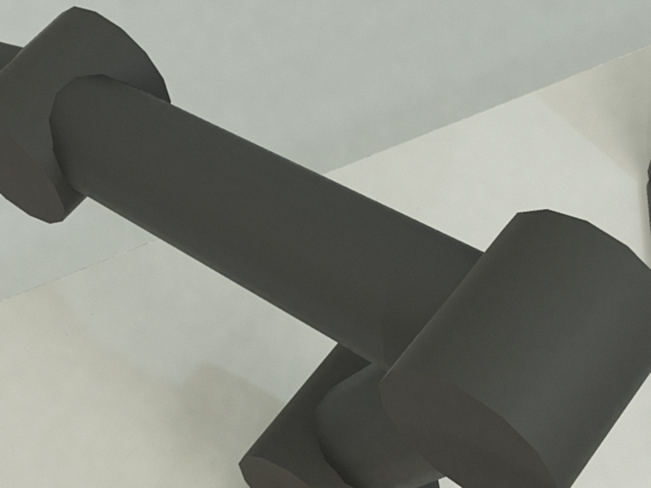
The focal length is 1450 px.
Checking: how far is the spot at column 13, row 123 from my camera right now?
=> Maybe 79.1 cm.
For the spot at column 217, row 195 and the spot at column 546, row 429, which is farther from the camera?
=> My answer is the spot at column 217, row 195.
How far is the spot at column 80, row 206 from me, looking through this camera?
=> I'd estimate 184.8 cm.
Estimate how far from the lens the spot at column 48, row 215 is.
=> The camera is 83.9 cm from the spot at column 48, row 215.
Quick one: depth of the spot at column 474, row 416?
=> Maybe 56.0 cm.
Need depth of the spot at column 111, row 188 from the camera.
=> 76.1 cm from the camera.
